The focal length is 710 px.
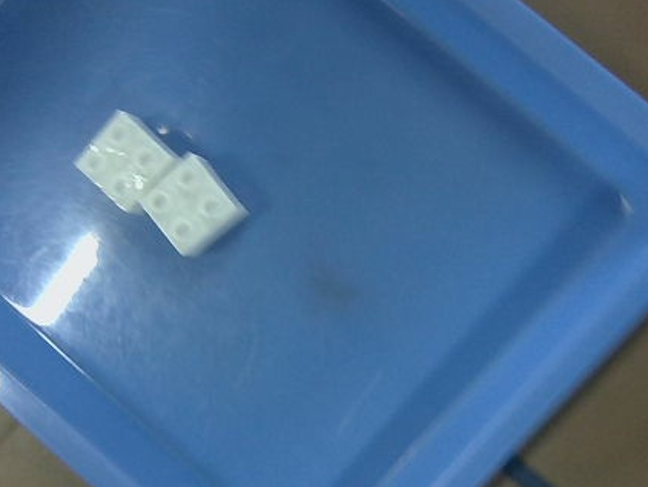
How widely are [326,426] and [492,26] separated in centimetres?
18.2

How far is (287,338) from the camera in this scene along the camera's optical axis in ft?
1.061

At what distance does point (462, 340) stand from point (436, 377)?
0.020 m

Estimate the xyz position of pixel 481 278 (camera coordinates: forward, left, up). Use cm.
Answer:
(31.1, -6.9, -1.5)

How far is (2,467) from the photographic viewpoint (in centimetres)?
34.3

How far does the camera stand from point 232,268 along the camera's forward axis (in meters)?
0.328

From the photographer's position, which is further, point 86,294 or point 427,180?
point 86,294

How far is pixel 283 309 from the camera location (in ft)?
1.063

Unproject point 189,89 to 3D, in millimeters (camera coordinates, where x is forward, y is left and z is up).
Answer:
(332, 62, 70)

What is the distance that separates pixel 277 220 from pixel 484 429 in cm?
12.8

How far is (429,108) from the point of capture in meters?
0.316

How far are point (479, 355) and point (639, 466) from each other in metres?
0.082

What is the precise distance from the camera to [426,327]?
315mm

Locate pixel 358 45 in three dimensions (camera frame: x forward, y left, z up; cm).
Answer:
(32.1, -1.5, 8.7)

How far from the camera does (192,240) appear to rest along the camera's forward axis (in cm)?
31.2

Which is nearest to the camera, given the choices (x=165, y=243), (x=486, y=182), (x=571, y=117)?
(x=571, y=117)

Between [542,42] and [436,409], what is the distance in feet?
0.515

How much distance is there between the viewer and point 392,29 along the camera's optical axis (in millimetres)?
319

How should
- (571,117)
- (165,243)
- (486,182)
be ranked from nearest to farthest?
1. (571,117)
2. (486,182)
3. (165,243)

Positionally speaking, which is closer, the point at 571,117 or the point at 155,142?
the point at 571,117

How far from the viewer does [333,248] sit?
321mm

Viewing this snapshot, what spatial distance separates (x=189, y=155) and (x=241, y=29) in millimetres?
64

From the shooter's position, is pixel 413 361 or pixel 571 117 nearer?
pixel 571 117
